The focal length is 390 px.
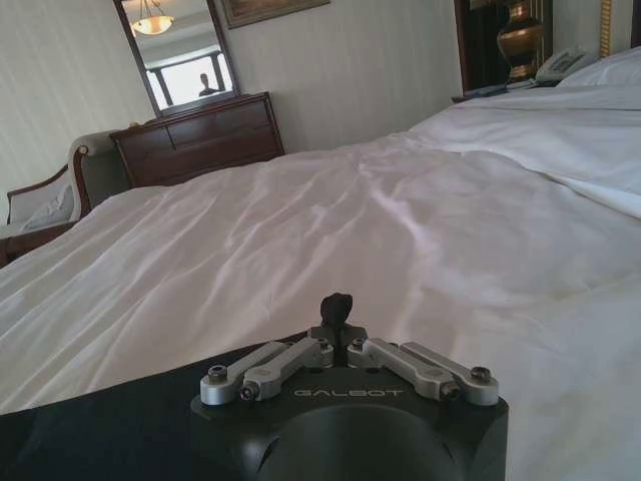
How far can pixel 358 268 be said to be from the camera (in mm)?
480

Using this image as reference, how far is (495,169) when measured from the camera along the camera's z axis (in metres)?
0.670

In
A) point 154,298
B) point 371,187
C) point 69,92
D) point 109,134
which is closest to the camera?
point 154,298

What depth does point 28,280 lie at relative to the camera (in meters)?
0.742

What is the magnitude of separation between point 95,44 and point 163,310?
328.1 cm

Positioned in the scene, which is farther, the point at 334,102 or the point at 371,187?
the point at 334,102

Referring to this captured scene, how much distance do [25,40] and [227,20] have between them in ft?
4.937

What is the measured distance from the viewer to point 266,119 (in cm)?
278.1

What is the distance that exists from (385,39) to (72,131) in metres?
2.606

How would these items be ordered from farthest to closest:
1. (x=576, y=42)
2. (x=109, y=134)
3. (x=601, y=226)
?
1. (x=109, y=134)
2. (x=576, y=42)
3. (x=601, y=226)

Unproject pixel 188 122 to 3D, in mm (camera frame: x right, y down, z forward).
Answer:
(-890, -848, 2750)

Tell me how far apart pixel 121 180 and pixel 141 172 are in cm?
35.3

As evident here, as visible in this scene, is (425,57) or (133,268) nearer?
(133,268)

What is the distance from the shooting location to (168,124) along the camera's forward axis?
108.20 inches

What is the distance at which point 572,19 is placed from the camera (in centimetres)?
190.7

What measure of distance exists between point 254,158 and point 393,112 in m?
1.267

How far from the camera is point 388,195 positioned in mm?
725

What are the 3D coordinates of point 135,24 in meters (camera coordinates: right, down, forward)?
(-1.336, -1.628, 2.895)

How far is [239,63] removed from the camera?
10.124 ft

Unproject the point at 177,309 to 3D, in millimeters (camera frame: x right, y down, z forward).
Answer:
(-171, 81, 488)

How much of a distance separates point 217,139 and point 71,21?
143.3 cm

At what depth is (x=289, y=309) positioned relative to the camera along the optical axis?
423 millimetres
